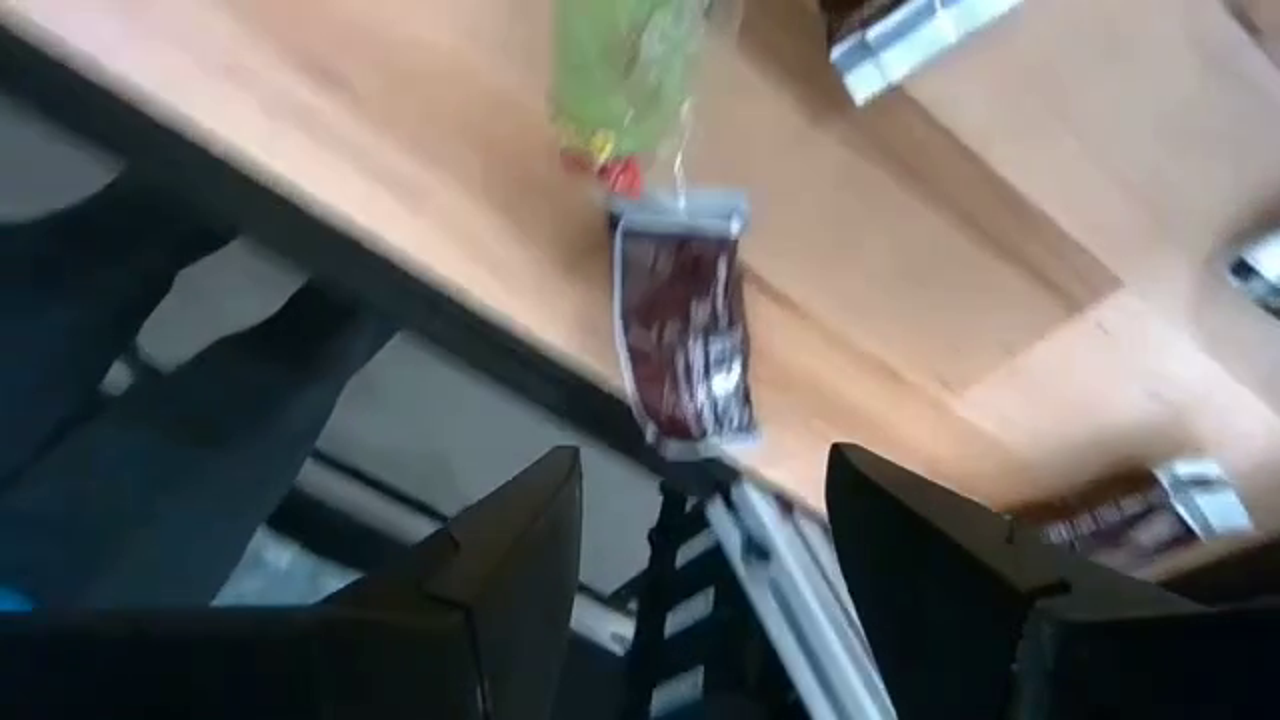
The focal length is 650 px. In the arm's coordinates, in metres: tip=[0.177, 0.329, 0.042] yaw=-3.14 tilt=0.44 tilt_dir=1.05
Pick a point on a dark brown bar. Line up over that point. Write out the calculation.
Dark brown bar: pixel (683, 329)
Where the gripper would land: (746, 333)
Gap right in the picture ≈ -0.013 m
Gap up in the picture ≈ 0.002 m
Picture right, in the arm's axes = (cos(yaw), sin(yaw)) = (cos(-3.14), sin(-3.14)) = (-1.000, -0.002)
Picture up, in the arm's axes = (-sin(yaw), cos(yaw)) = (0.002, -1.000)
Move = gap right × picture right + gap up × picture up = -0.013 × (-1.000, -0.002) + 0.002 × (0.002, -1.000) = (0.013, -0.002) m
Goal = tip + move = (0.177, 0.329) + (0.013, -0.002) = (0.190, 0.327) m
Length of the move = √(0.013² + (-0.002)²) = 0.013 m
Lined up before the move (within 0.02 m)? 0.013 < 0.02, so yes
